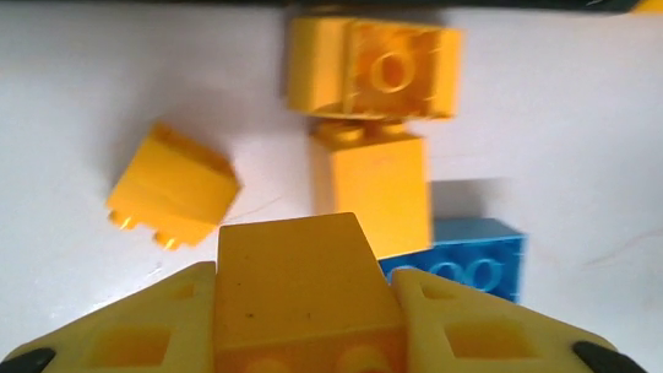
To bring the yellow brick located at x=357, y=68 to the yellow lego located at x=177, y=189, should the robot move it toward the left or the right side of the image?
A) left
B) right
A) left
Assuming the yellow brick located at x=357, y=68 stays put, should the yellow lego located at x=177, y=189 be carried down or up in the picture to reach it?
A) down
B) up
B) up
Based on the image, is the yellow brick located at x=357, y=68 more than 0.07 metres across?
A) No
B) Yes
A) No
